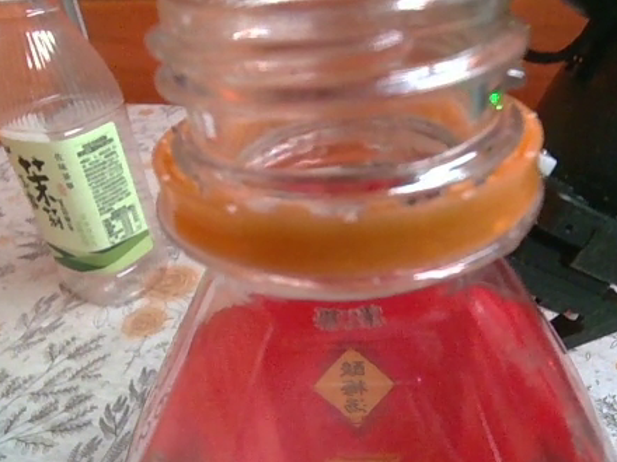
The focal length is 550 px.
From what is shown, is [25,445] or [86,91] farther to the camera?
[86,91]

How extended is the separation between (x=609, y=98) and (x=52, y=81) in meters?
0.269

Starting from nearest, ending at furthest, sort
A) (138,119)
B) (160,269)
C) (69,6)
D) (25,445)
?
(25,445) → (160,269) → (138,119) → (69,6)

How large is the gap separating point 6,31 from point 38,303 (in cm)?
17.5

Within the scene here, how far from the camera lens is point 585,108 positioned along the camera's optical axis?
196mm

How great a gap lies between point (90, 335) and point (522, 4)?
0.534 m

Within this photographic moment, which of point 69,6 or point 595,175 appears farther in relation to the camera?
point 69,6

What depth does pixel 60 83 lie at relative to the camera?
0.306m

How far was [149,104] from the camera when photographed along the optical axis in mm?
789

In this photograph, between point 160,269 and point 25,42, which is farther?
point 160,269

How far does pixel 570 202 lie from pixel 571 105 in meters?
0.051

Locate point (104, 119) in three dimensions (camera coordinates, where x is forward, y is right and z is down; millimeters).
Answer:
(322, -114, -62)

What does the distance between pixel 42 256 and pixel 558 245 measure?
15.01 inches

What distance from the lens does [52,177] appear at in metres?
0.318

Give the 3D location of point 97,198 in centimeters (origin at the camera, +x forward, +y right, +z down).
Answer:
(32.8, -12.1, -1.8)

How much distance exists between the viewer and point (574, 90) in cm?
20.1

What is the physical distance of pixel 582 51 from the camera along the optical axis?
20.2 cm

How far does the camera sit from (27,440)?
0.281 metres

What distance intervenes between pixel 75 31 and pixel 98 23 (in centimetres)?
48.5

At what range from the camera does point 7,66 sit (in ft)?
0.988

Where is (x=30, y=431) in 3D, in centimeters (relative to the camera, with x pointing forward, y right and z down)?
(28.6, -14.2, 10.3)

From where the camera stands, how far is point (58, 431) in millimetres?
284

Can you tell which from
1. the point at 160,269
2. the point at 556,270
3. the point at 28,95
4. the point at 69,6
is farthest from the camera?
the point at 69,6
